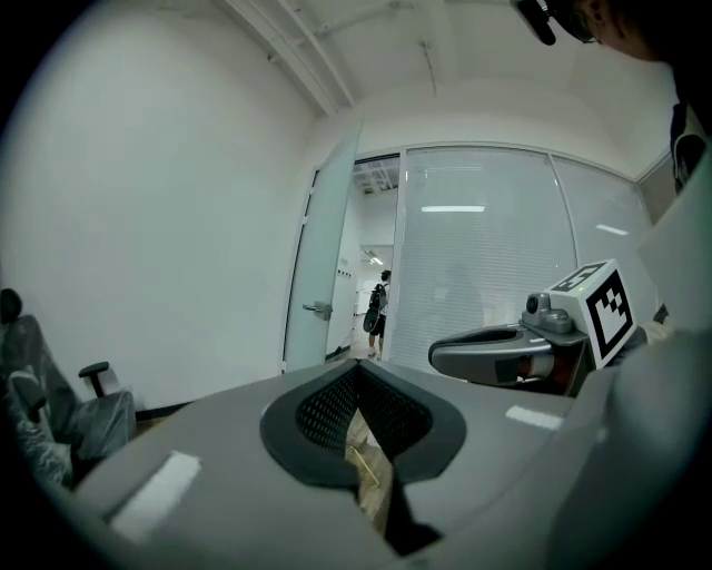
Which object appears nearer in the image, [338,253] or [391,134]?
[338,253]

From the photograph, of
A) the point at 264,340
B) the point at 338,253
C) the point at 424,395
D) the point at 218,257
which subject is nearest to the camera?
the point at 424,395

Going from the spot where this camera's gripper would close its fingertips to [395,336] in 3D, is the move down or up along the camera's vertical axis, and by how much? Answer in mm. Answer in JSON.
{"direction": "down", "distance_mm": 283}

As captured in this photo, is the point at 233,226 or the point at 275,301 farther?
the point at 275,301

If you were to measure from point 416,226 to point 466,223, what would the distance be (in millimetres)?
321

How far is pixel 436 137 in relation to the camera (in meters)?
1.03

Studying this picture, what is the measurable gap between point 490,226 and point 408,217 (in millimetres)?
526

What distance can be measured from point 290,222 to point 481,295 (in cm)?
164.2

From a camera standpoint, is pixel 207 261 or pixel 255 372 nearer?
pixel 207 261

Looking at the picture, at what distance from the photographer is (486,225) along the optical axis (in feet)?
2.82

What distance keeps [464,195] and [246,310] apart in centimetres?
178.2

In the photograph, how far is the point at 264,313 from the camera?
4.300ft

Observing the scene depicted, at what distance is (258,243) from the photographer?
4.038 ft

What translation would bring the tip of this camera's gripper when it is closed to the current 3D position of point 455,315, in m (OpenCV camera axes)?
(0.564, 0.135, 0.778)

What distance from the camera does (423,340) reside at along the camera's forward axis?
0.95 meters

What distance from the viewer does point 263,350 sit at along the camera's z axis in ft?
4.31

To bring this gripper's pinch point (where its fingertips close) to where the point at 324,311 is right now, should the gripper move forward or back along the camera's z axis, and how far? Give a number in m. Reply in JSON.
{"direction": "forward", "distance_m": 0.591}

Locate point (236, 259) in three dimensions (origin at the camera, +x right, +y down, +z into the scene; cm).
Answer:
(-88.9, -17.2, 107.7)

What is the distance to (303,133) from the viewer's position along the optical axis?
148.4cm

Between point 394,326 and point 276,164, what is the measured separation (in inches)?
67.17

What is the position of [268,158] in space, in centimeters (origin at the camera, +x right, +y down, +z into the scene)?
(-78.7, -111.1, 119.0)

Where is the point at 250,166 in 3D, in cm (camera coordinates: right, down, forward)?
(-85.9, -94.6, 106.2)

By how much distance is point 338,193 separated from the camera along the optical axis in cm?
83.7

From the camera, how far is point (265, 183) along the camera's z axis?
1215mm

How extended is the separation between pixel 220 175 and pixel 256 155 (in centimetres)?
39.0

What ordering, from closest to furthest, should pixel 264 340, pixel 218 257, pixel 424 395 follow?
pixel 424 395, pixel 218 257, pixel 264 340

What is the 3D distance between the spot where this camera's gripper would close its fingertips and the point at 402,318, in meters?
0.96
